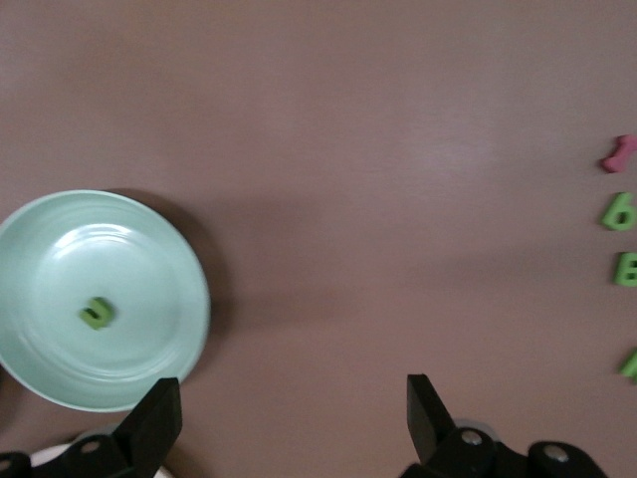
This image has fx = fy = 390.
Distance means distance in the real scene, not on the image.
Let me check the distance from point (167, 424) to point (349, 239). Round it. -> 10 inches
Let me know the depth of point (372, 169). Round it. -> 14 inches
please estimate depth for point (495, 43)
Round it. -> 13 inches
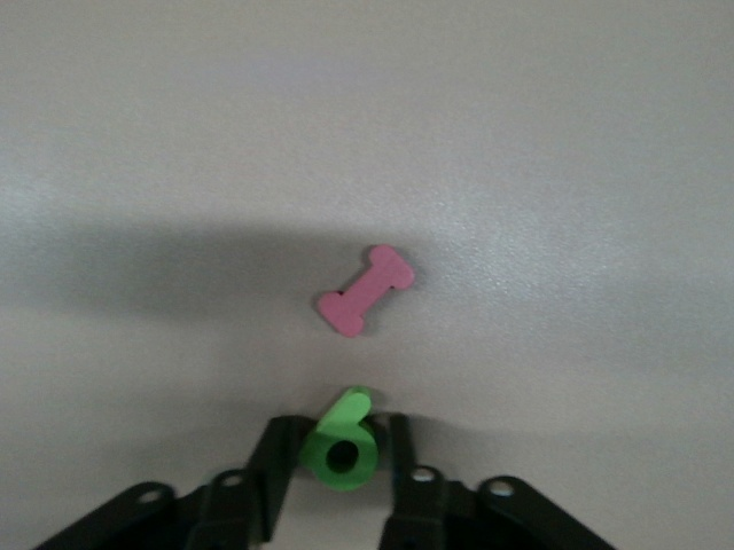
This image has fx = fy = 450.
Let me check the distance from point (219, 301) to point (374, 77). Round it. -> 4 inches
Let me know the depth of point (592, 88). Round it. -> 6 inches
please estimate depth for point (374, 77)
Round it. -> 6 inches
